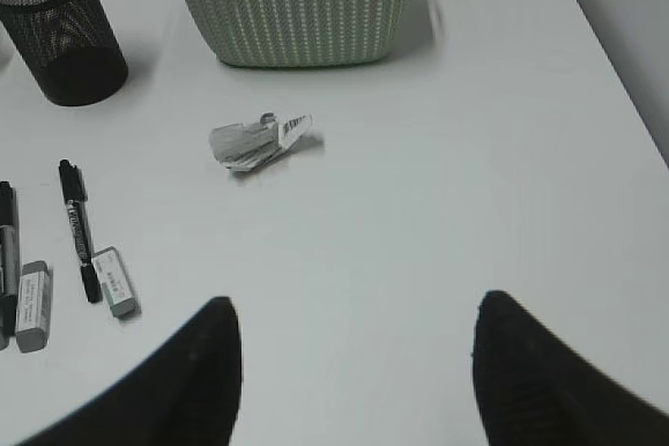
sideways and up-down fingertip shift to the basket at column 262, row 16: left by 3 in, then up by 1 in
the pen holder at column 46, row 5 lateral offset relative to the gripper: left by 9 in
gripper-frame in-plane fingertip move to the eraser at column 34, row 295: left by 8 in, then down by 5 in
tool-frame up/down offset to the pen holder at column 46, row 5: up by 2 in
